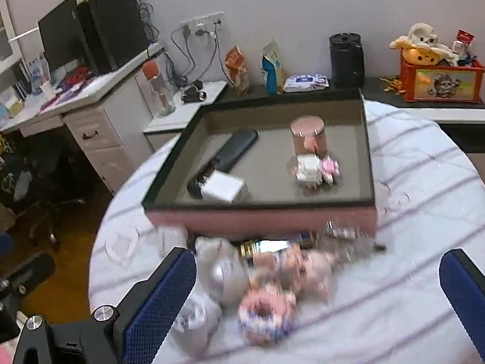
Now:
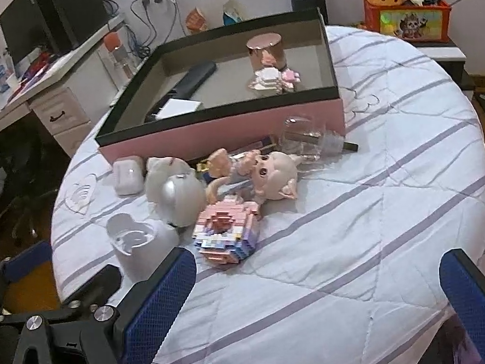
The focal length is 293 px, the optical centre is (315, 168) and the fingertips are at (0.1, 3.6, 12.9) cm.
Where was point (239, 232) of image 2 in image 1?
[278, 321]
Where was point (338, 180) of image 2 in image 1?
[364, 279]
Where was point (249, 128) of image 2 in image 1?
[290, 224]
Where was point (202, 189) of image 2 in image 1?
[247, 276]
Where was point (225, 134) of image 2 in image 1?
[268, 226]
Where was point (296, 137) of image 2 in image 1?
[333, 238]
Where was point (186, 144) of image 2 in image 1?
[231, 227]
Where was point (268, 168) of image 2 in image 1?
[307, 269]
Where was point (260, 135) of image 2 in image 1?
[300, 229]
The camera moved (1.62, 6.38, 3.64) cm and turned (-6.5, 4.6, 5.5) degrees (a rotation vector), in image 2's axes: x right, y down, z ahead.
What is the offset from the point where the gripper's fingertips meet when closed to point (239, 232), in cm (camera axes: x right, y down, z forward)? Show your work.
Same point in image 1: (278, 321)
Lens distortion: too large to triangulate
Depth: about 20.4 cm
Right of the camera: about -5.5 cm
Down from the camera: about 4.7 cm
Offset = (right, down, depth) - fingertips = (-5.5, 4.7, 20.4) - (0.1, 3.6, 12.9) = (-5.6, 1.1, 7.5) cm
Between the fingers? no
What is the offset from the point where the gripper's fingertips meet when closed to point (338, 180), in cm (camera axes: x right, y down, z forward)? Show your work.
Same point in image 1: (364, 279)
Lens distortion: too large to triangulate
Depth: about 25.1 cm
Right of the camera = (x - centre x) * depth / focal length = (338 - 315) * 25.1 / 293 = 2.0 cm
Down from the camera = (y - centre y) * depth / focal length = (180 - 168) * 25.1 / 293 = 1.0 cm
Offset = (right, down, depth) - fingertips = (2.0, 1.0, 25.1) - (0.1, 3.6, 12.9) = (1.9, -2.6, 12.2) cm
Between the fingers? no
